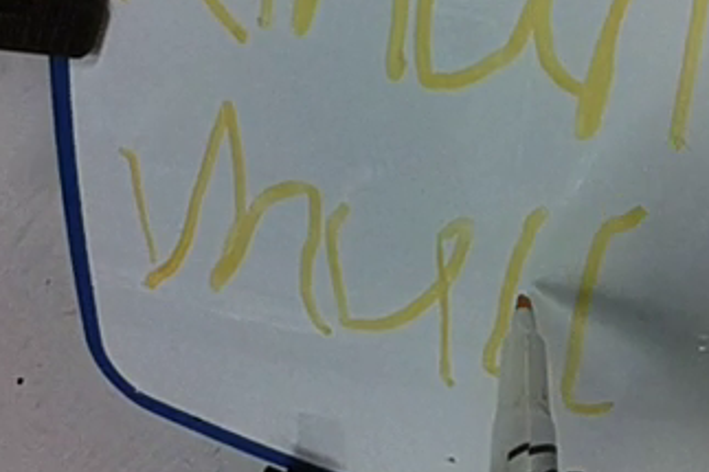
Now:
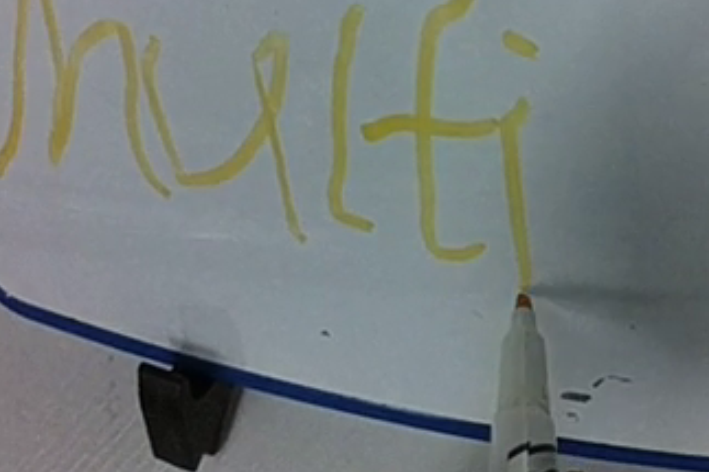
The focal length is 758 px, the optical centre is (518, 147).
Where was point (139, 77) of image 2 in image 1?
[321, 234]
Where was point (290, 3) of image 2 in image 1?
[482, 197]
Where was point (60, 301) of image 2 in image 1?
[188, 401]
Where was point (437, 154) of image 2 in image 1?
[589, 332]
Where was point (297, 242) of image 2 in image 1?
[444, 385]
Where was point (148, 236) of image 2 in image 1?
[297, 362]
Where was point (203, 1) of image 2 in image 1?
[398, 182]
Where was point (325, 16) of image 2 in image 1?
[512, 212]
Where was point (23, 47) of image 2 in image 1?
[203, 186]
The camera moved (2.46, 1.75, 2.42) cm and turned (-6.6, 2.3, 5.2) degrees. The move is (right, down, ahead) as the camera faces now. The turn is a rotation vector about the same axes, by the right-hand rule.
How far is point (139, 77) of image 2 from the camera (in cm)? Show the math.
In image 1: (321, 234)
Lens distortion: too large to triangulate
Depth ~ 12.9 cm
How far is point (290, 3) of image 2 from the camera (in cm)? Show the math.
In image 1: (482, 197)
Lens distortion: too large to triangulate
Depth ~ 11.8 cm
